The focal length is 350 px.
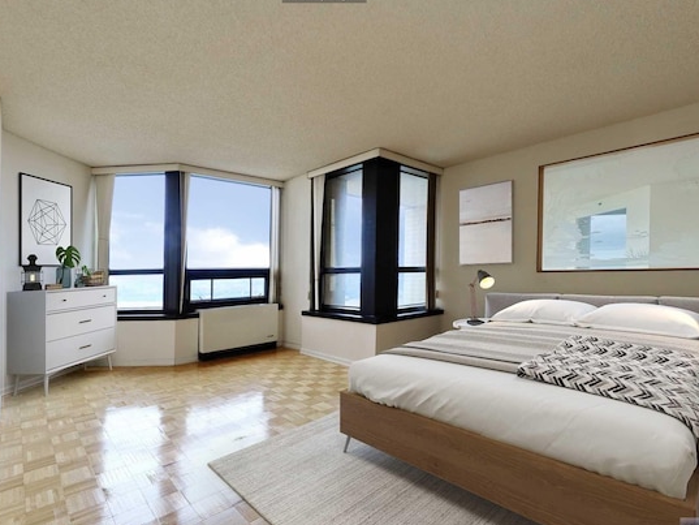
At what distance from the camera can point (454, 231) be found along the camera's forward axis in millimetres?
4638

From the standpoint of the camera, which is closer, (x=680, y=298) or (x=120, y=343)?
(x=680, y=298)

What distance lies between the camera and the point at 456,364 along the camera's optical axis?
6.63 ft

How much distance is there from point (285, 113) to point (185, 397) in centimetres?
270

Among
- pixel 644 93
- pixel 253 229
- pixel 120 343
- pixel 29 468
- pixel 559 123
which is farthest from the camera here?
pixel 253 229

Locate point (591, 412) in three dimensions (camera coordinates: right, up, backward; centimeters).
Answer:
(93, -58, -141)

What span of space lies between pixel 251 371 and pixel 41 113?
10.4ft

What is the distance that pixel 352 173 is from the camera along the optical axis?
4.55 meters

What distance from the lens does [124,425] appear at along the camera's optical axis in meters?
2.46

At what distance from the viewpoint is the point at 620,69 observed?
2530mm

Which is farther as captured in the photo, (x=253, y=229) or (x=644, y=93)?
(x=253, y=229)

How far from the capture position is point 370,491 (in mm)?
1784

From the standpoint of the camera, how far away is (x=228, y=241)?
191 inches

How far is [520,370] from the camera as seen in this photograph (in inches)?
71.1

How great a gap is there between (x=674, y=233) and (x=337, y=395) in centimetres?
323

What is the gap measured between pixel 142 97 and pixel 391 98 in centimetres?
195

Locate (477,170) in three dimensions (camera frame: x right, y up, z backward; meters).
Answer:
(1.56, 1.14, -4.45)

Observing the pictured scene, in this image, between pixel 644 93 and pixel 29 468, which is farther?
pixel 644 93

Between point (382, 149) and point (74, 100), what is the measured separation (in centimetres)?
289

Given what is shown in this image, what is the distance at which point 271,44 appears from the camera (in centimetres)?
209

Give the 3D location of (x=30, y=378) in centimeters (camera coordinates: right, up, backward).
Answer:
(-328, -119, -329)

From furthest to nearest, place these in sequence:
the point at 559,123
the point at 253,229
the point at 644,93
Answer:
1. the point at 253,229
2. the point at 559,123
3. the point at 644,93

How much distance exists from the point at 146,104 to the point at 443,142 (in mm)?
2886
